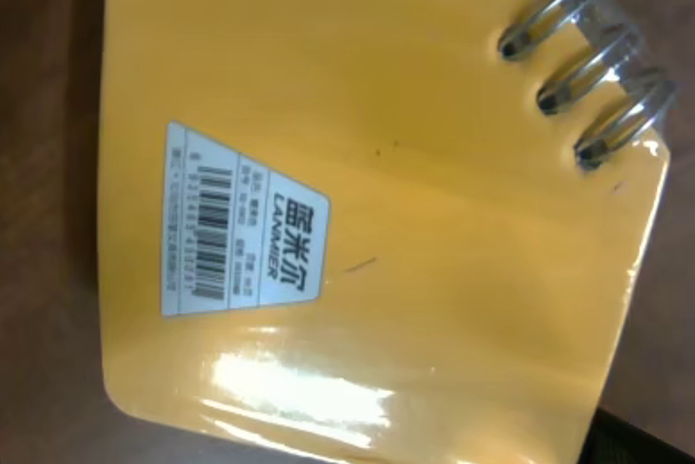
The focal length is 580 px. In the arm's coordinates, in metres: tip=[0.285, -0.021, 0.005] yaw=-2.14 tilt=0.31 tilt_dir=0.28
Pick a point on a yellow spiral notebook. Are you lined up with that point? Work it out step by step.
Yellow spiral notebook: pixel (382, 169)
Going straight down, the gripper lands at: (285, 429)
Error right in the image ~ 0.014 m
Error up in the image ~ 0.045 m
Image right, in the arm's axes = (cos(yaw), sin(yaw)) = (cos(-2.14), sin(-2.14)) = (-0.539, -0.842)
Image up, in the arm's axes = (-sin(yaw), cos(yaw)) = (0.842, -0.539)
Move = error right * image right + error up * image up = 0.014 * (-0.539, -0.842) + 0.045 * (0.842, -0.539) = (0.030, -0.036) m
Target = tip + move = (0.285, -0.021) + (0.030, -0.036) = (0.315, -0.057) m
Distance to move = sqrt(0.030**2 + (-0.036)**2) = 0.047 m
Lined up (within 0.02 m)? 0.047 >= 0.02, so no
